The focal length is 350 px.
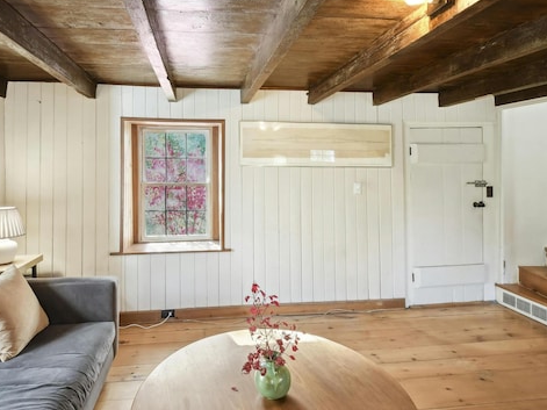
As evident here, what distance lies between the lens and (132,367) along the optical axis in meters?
2.43

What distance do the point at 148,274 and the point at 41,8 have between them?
88.5 inches

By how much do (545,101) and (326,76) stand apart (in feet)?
6.93

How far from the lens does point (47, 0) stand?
1.57m

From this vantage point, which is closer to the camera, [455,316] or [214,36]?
[214,36]

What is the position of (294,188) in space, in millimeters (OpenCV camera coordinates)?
(190, -163, 3433)

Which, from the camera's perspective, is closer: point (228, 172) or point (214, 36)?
point (214, 36)

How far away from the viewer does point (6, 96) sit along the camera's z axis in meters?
2.81

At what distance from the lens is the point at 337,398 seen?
55.4 inches

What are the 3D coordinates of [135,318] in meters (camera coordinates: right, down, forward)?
(-1.29, 1.05, 3.14)

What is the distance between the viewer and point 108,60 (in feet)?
8.05

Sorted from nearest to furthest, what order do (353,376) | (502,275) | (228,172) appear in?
1. (353,376)
2. (228,172)
3. (502,275)

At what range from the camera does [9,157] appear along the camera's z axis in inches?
112

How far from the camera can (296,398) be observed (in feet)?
4.58

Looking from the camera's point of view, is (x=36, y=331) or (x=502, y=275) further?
(x=502, y=275)

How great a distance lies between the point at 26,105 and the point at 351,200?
3.15 meters

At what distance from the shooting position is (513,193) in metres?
3.89

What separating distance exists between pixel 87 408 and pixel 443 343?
2634mm

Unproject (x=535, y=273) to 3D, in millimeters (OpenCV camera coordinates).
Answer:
(2558, 666, 3697)

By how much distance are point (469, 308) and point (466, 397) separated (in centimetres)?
171

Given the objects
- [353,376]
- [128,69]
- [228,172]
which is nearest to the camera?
[353,376]

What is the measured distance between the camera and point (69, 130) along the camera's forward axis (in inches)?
116

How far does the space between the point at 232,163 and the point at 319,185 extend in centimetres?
89
